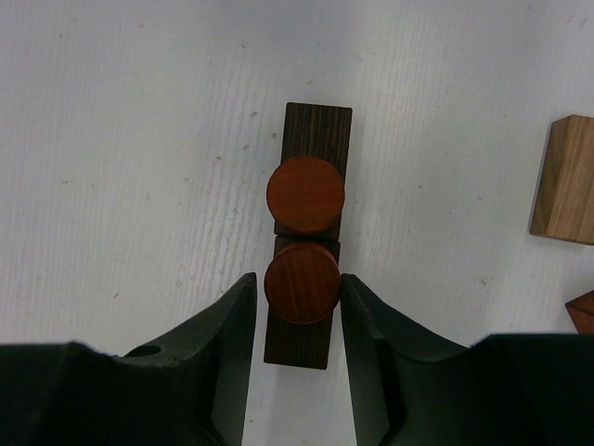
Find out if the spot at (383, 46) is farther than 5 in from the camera yes
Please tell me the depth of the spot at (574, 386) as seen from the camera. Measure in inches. 1.2
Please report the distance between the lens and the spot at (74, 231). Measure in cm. 19.5
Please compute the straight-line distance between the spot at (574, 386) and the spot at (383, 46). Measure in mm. 184
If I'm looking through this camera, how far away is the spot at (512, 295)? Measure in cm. 18.5
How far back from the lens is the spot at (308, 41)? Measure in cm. 18.4
